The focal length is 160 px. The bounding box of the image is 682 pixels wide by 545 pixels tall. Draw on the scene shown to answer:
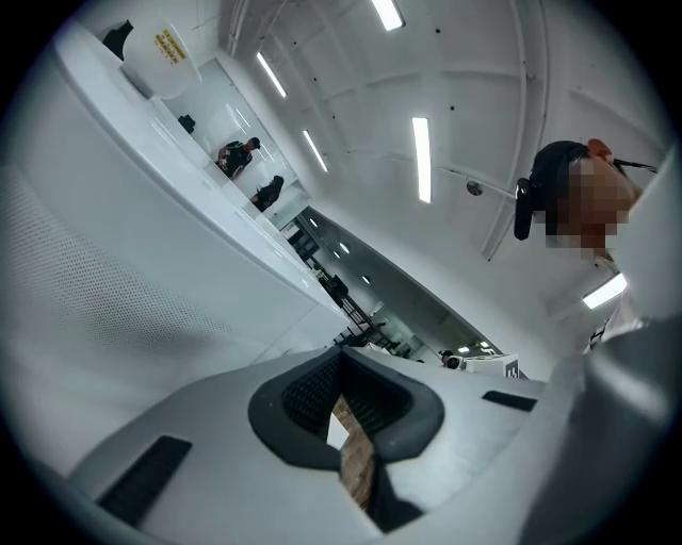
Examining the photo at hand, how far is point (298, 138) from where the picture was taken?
4.16m

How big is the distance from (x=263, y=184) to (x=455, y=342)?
8515 mm

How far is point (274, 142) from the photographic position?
3.85m

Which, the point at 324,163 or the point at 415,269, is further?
the point at 324,163

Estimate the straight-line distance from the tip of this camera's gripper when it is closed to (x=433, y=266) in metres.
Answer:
3.58

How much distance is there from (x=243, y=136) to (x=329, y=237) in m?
4.22

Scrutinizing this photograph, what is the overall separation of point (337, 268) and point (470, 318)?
4655mm

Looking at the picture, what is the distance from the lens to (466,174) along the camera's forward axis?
6.751 ft

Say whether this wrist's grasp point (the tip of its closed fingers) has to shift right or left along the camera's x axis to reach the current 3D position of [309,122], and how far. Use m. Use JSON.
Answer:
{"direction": "left", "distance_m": 0.961}

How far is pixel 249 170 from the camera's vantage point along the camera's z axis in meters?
3.91

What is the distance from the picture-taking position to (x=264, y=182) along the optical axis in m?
4.36

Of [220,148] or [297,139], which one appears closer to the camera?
[220,148]

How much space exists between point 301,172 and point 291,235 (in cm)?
274.9

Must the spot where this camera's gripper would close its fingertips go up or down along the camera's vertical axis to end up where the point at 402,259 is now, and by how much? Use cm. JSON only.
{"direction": "up", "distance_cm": 27.6}

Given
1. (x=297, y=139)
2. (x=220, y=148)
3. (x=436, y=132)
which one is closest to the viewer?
(x=436, y=132)

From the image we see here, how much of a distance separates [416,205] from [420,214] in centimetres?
24.4

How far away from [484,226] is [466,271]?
0.96m

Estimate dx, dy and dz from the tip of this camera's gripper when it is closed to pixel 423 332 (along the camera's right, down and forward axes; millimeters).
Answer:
(2941, 2219, 5034)

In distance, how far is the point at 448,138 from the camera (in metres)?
1.86

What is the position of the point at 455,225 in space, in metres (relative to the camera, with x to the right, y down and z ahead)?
(2.420, -0.931, 2.913)

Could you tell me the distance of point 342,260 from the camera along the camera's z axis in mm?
6052

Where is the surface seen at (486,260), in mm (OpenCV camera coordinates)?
(2949, -180, 2600)

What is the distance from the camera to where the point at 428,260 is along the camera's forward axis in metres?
3.21

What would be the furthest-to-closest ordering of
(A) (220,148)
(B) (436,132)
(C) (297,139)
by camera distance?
(C) (297,139)
(A) (220,148)
(B) (436,132)

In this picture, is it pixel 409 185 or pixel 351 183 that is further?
pixel 351 183

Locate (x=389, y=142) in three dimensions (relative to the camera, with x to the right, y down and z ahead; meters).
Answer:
(1.054, -2.759, 2.870)

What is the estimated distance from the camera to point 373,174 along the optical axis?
3.91m
